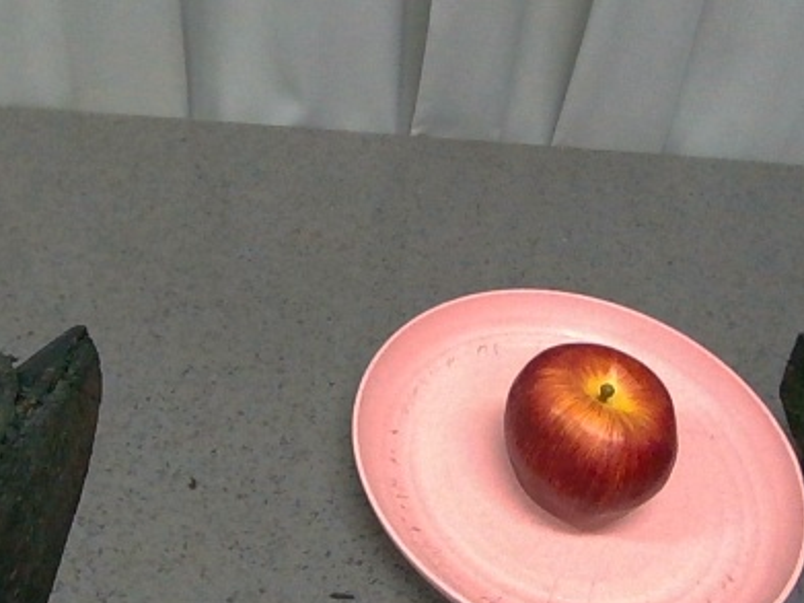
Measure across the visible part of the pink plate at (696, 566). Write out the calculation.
Real size ≈ 22.1 cm
Opposite edges: (369, 371), (794, 583)
Apparent size = √((794 - 369)² + (583 - 371)²) = 475 px
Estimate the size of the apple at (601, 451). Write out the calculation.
Real size ≈ 8.0 cm
Opposite edges: (549, 348), (630, 509)
Apparent size = √((630 - 549)² + (509 - 348)²) = 180 px
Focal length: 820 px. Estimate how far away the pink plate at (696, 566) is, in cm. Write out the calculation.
Distance = focal length × real size / apparent size = 820 × 22.1 / 475 = 38.2 cm
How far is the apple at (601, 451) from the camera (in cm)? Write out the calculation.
Distance = focal length × real size / apparent size = 820 × 8.0 / 180 = 36.4 cm
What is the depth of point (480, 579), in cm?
37.2
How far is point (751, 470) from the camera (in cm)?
42.0
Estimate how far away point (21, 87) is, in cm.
73.2
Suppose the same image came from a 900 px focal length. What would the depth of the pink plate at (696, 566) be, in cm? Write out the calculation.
Distance = focal length × real size / apparent size = 900 × 22.1 / 475 = 41.9 cm
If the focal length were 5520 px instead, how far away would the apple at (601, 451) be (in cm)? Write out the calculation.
Distance = focal length × real size / apparent size = 5520 × 8.0 / 180 = 245.3 cm
